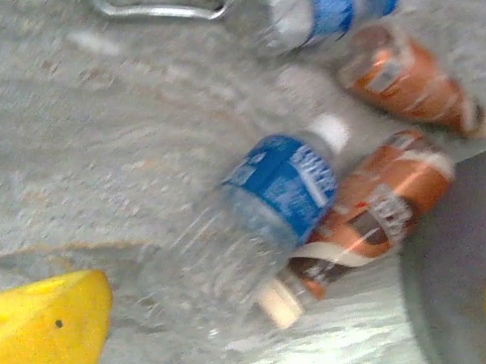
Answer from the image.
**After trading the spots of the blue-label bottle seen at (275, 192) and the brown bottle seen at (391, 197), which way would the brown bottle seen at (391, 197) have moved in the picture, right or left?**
left

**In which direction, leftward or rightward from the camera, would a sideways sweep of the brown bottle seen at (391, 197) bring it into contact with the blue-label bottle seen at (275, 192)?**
leftward

